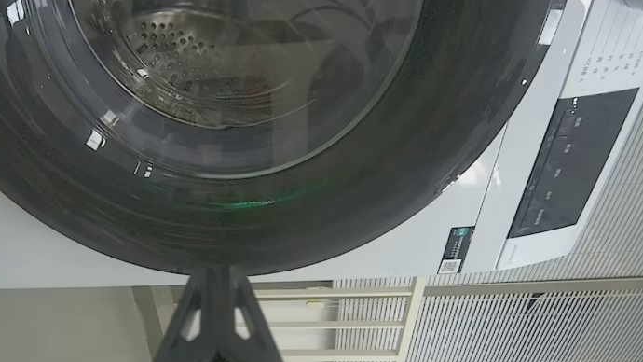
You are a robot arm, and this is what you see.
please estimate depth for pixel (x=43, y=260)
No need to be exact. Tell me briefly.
From the lens, pixel (x=43, y=260) is about 42 cm away.

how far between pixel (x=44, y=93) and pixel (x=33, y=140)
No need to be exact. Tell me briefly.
The 3D distance between pixel (x=44, y=93) and pixel (x=33, y=140) comes to 4 cm.

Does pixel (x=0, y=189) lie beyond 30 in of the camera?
No

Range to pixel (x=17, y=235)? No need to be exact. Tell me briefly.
The z-distance from the camera to pixel (x=17, y=235) is 40 cm.

